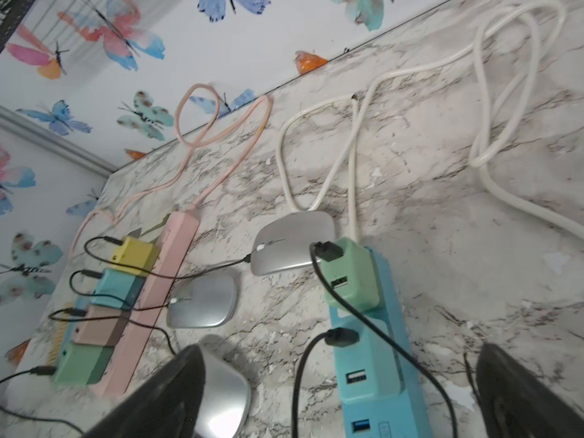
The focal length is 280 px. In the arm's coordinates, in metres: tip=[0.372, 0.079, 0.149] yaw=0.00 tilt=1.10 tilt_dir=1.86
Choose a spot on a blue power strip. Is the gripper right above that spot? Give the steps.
Blue power strip: at (396, 417)
Going straight down, the gripper lands at: (427, 379)
Offset right in the image ≈ -0.015 m
Offset up in the image ≈ -0.019 m
Image right, in the arm's axes = (cos(yaw), sin(yaw)) = (cos(0.00), sin(0.00)) = (1.000, 0.000)
Image up, in the arm's axes = (-sin(yaw), cos(yaw)) = (0.000, 1.000)
Move = offset right * image right + offset up * image up = -0.015 * (1.000, 0.000) + (-0.019) * (0.000, 1.000) = (-0.015, -0.019) m
New position = tip + move = (0.372, 0.079) + (-0.015, -0.019) = (0.357, 0.060) m
Length of the move = sqrt((-0.015)^2 + (-0.019)^2) = 0.024 m
Lined up (within 0.02 m)? 0.024 >= 0.02, so no
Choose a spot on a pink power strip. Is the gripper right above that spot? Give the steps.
Pink power strip: at (178, 240)
Going straight down, the gripper lands at: (427, 379)
Offset right in the image ≈ -0.327 m
Offset up in the image ≈ 0.163 m
Image right, in the arm's axes = (cos(yaw), sin(yaw)) = (cos(0.00), sin(0.00)) = (1.000, 0.000)
Image up, in the arm's axes = (-sin(yaw), cos(yaw)) = (0.000, 1.000)
Move = offset right * image right + offset up * image up = -0.327 * (1.000, 0.000) + 0.163 * (0.000, 1.000) = (-0.327, 0.163) m
New position = tip + move = (0.372, 0.079) + (-0.327, 0.163) = (0.045, 0.242) m
Length of the move = sqrt((-0.327)^2 + 0.163^2) = 0.365 m
Lined up (within 0.02 m)? 0.365 >= 0.02, so no
